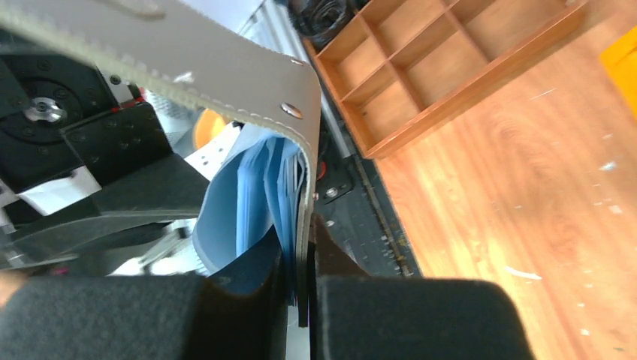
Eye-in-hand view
[request] Find the distance between pixel column 586, row 169 and pixel column 174, row 180. I need it in cm. Just the number.
[reply] 37.4
[request] pixel column 174, row 180 vs pixel column 520, row 127, which is further away
[reply] pixel column 520, row 127
[request] What is the true 3D distance from pixel column 79, row 133 to pixel column 520, row 127 (cm)? Just the number.
[reply] 39.9
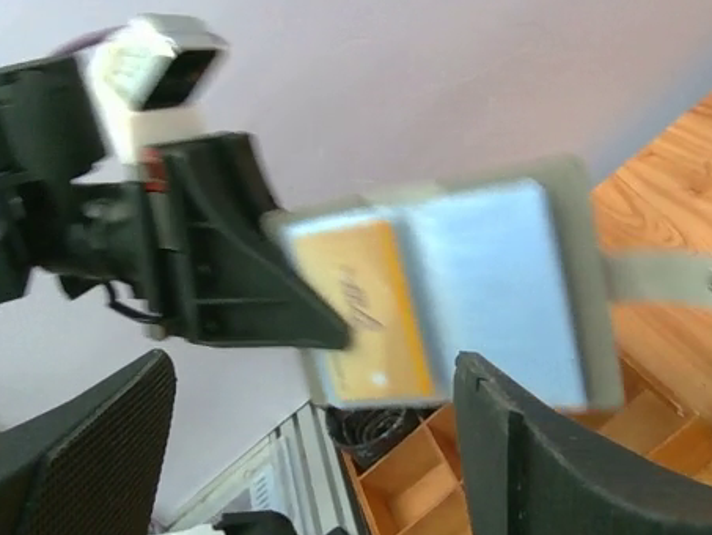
[request] Find the distance between pixel column 178, row 164 and pixel column 129, row 63. I need it in cm. Just the number.
[reply] 5.1
[request] pixel column 230, row 279 vs pixel column 466, row 389, which is further away
[reply] pixel column 230, row 279
[request] What is the true 3D distance from pixel column 230, row 279 to pixel column 477, row 460 (cm)? Just the number.
[reply] 22.9
